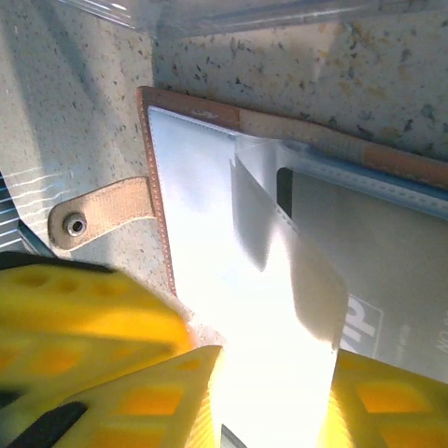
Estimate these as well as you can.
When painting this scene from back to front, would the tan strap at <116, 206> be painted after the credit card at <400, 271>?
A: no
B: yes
A

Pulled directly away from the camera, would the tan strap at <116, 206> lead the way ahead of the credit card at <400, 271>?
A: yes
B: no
A

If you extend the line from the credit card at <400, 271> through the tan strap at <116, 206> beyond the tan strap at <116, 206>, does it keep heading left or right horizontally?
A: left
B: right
A

